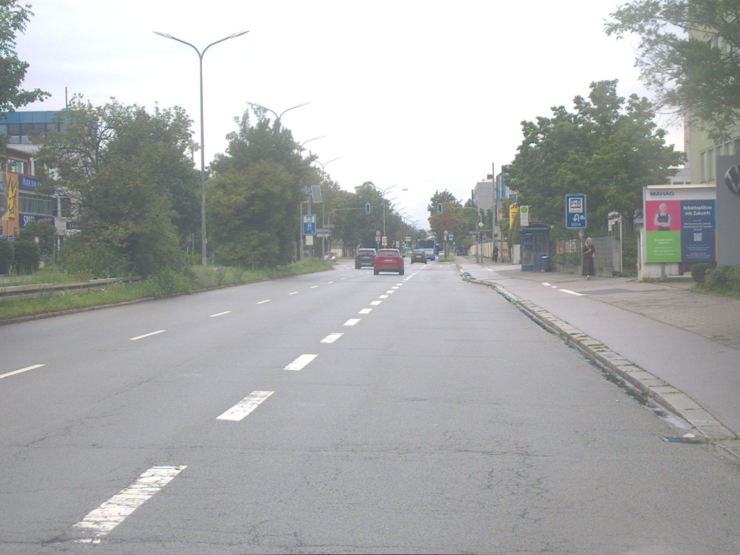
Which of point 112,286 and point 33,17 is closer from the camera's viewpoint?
point 33,17

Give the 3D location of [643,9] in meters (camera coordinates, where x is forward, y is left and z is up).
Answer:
(40.51, -6.98, 6.82)

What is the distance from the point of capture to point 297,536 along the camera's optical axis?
27.6 feet

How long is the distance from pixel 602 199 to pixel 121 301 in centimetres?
3678

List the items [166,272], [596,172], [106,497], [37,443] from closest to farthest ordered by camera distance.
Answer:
[106,497]
[37,443]
[166,272]
[596,172]

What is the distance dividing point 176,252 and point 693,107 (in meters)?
16.4

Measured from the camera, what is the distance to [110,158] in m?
47.4

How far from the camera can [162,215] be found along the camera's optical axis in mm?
46220

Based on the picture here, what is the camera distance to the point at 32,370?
1927cm

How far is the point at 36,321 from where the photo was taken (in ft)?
103

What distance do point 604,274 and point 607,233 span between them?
9418 millimetres

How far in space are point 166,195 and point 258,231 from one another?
33150mm

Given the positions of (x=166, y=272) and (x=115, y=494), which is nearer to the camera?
(x=115, y=494)

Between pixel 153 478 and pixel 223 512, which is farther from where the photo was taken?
pixel 153 478

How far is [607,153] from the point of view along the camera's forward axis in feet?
238

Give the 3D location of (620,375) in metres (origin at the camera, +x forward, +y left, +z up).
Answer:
(20.43, -3.23, -1.25)

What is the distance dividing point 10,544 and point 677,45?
36.8 metres

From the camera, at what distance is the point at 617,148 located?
75.8 m

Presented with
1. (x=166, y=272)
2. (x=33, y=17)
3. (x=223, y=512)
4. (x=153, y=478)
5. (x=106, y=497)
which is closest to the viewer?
(x=223, y=512)

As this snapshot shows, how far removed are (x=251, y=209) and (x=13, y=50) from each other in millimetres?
51948

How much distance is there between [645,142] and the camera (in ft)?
218

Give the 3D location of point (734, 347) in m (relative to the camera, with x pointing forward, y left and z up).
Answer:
(23.61, -5.42, -1.03)

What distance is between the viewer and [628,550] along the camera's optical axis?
8.22 meters
